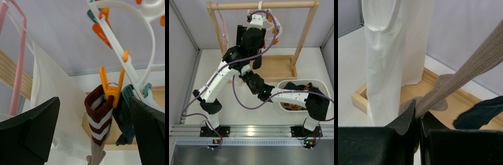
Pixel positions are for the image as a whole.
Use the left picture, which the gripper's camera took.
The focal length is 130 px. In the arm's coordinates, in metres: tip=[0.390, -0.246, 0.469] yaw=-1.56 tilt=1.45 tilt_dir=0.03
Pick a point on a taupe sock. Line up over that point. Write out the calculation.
Taupe sock: at (99, 113)
Where the gripper would land: (94, 104)
Offset right in the image ~ 0.006 m
Offset up in the image ~ -0.013 m
Image right, in the arm's axes = (cos(yaw), sin(yaw)) = (cos(-1.56), sin(-1.56)) = (0.011, -1.000)
Image up, in the arm's axes = (-sin(yaw), cos(yaw)) = (1.000, 0.011)
Move = offset right * image right + offset up * image up = 0.006 * (0.011, -1.000) + (-0.013) * (1.000, 0.011) = (-0.013, -0.006) m
Target = tip + move = (0.390, -0.246) + (-0.013, -0.006) = (0.377, -0.252) m
Length of the move = sqrt((-0.013)**2 + (-0.006)**2) = 0.014 m
Lined up before moving (within 0.02 m)? 0.014 < 0.02, so yes
